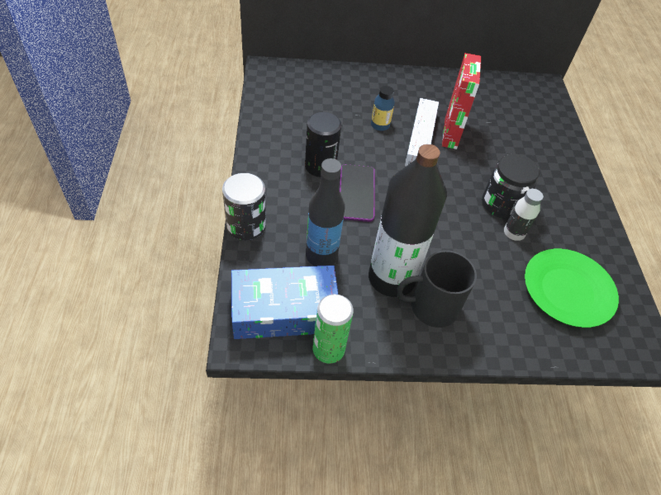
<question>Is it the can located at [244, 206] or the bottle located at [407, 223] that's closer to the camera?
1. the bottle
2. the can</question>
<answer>1.</answer>
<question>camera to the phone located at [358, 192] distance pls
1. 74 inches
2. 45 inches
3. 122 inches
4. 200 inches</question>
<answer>2.</answer>
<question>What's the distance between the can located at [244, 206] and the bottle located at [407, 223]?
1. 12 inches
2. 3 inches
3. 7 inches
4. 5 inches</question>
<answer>1.</answer>
